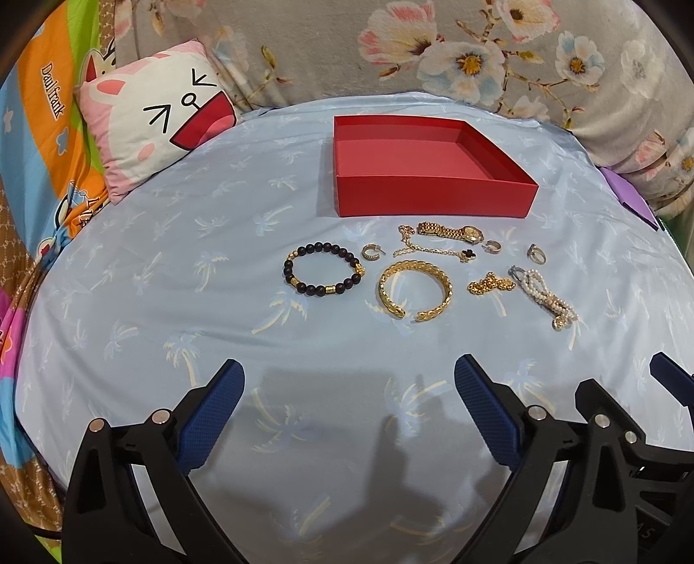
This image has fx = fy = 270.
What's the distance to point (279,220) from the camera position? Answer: around 0.279 meters
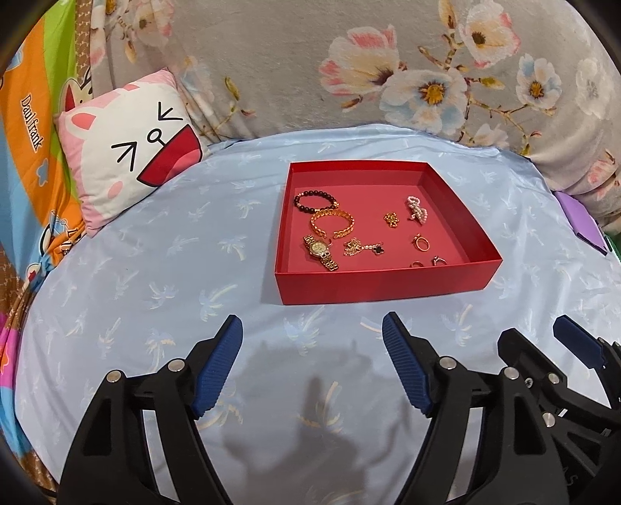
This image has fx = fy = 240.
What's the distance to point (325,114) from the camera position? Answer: around 0.512 meters
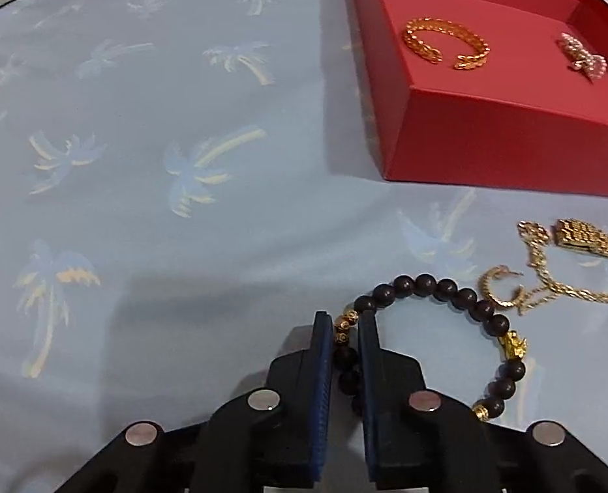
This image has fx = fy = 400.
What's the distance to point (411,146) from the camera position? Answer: around 0.149 meters
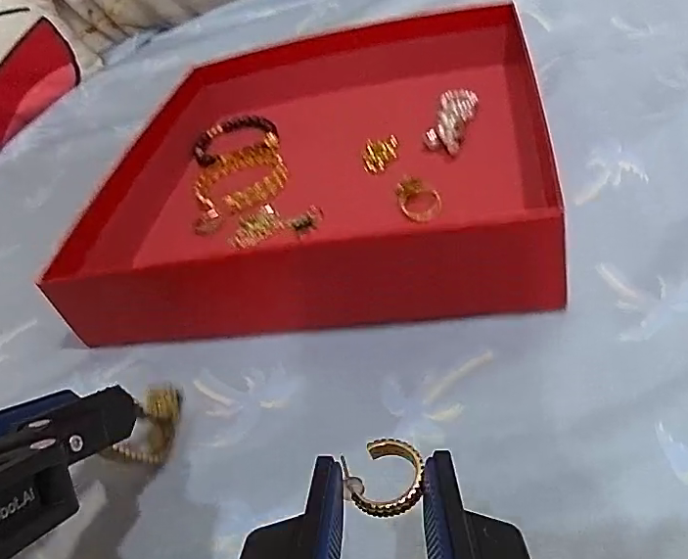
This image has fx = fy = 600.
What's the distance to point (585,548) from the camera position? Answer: around 0.161 meters
